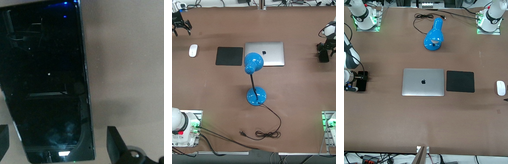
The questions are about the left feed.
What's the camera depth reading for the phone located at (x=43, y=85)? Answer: 12.6 centimeters
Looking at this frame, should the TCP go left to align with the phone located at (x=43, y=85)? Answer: Yep
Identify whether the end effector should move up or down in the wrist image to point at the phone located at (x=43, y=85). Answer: Up
